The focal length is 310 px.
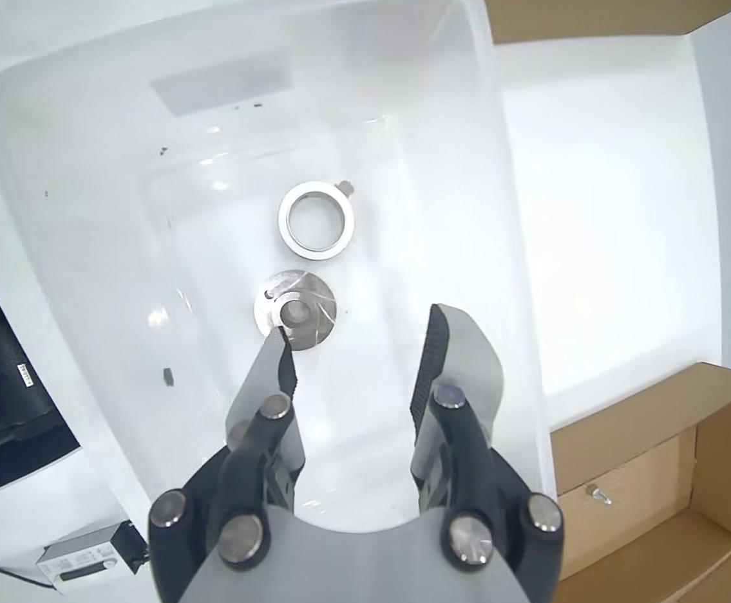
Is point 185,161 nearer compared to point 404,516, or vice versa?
point 185,161

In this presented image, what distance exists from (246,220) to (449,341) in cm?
17.2

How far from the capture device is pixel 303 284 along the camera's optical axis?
21.9 centimetres

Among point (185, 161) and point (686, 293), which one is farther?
point (686, 293)

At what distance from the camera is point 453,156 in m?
0.243

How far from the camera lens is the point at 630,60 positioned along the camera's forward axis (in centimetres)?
26.6

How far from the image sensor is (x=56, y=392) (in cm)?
19.8

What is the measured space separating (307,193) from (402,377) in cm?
15.9

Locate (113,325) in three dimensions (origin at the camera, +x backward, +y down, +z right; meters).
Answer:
(-0.203, 0.018, -0.171)

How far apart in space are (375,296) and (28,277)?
232mm

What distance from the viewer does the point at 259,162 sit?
212 millimetres

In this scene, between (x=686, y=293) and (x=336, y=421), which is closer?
(x=336, y=421)

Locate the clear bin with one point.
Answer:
(516, 264)

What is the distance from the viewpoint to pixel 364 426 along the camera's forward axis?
25.0 centimetres

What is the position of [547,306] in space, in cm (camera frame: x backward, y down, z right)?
(-27.8, 0.8, 16.2)

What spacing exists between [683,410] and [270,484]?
1.172 feet

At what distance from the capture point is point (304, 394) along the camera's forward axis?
0.236 metres

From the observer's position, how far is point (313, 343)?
223mm
